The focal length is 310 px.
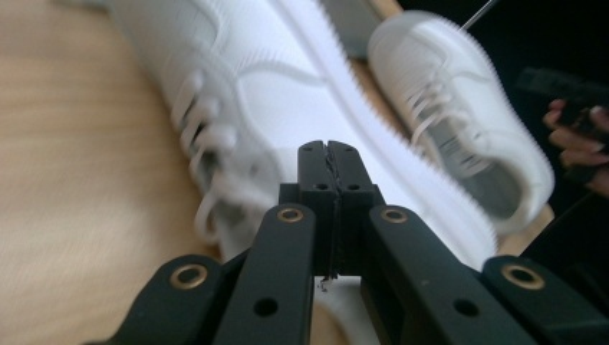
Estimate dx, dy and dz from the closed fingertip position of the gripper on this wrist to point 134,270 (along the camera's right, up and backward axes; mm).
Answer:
(-86, -51, -40)

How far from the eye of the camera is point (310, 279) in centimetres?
5.9

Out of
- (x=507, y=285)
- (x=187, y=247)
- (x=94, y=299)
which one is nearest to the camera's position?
(x=507, y=285)

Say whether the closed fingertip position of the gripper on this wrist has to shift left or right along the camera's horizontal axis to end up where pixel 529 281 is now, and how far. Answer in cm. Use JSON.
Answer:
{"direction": "right", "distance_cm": 3.9}

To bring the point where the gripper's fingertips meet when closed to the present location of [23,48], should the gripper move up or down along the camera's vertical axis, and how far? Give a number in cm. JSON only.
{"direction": "up", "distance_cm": 6.5}

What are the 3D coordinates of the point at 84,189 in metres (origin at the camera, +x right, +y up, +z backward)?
(-0.109, -0.008, -0.153)

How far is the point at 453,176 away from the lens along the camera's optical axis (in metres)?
0.358

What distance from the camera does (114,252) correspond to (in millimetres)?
147

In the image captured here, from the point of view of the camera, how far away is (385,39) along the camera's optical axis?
0.365 m

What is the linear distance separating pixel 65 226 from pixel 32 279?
0.080 ft

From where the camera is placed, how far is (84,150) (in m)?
0.163

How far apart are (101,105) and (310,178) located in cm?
15.7

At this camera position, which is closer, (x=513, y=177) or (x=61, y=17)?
(x=61, y=17)

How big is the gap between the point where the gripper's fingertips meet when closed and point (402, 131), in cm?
29.5

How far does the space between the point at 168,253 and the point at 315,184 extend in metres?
0.110

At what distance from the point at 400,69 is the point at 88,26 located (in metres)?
0.295

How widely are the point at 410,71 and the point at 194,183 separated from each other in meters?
0.271

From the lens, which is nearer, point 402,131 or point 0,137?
point 0,137

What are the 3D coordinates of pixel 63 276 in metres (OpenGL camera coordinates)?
(-0.103, -0.044, -0.132)

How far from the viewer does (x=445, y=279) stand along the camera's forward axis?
2.22 inches

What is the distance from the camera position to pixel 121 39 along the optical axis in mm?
214

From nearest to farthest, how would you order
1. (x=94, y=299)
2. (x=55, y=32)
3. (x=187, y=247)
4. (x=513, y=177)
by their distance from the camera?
(x=94, y=299) → (x=187, y=247) → (x=55, y=32) → (x=513, y=177)

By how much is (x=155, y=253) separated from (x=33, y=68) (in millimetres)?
124

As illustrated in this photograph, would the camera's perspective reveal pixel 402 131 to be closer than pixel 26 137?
No

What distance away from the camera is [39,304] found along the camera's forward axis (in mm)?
123

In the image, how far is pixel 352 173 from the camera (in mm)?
94

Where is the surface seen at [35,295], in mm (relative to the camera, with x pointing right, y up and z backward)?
(-108, -49, -124)
